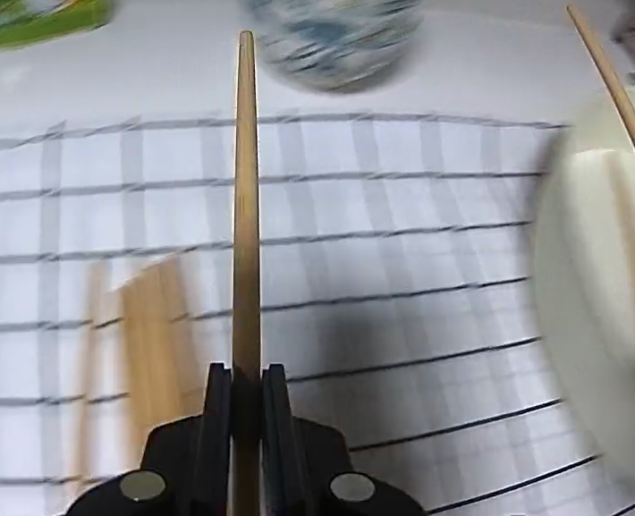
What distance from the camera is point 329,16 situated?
29.6 centimetres

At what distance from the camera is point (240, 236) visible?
0.143 metres

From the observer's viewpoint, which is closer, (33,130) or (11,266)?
(11,266)

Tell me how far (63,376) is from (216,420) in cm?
17.9

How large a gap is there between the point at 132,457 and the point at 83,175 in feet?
0.525

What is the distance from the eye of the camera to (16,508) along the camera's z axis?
0.669ft

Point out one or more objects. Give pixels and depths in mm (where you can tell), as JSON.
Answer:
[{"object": "single chopstick", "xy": [247, 198]}, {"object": "white table", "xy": [175, 64], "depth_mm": 365}, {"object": "blue-patterned bowl", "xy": [336, 2], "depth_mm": 287}]

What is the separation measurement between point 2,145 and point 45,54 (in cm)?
10.3

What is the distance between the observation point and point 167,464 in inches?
3.29

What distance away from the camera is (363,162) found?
339 mm

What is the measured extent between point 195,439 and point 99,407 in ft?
0.568

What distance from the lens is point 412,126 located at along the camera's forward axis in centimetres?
35.1

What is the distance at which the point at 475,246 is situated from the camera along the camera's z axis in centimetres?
33.4

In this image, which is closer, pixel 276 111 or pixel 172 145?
pixel 172 145

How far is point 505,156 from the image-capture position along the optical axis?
0.370m

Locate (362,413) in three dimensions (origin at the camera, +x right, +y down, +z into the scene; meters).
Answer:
(0.024, 0.077, 0.266)

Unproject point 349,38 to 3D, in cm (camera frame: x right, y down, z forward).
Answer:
(2.2, -13.1, 30.9)
